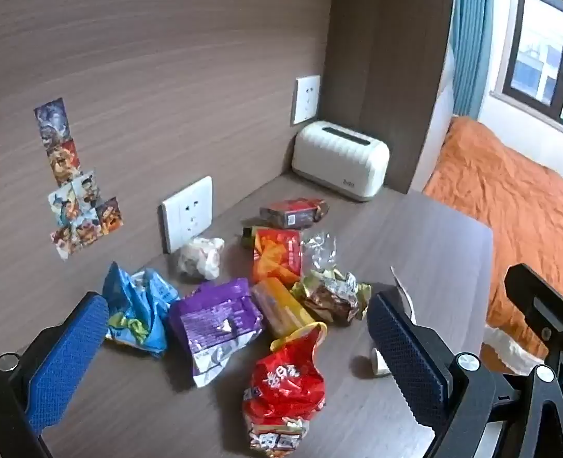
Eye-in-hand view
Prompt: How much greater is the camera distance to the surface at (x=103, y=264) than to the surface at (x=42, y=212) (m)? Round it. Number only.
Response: 0.10

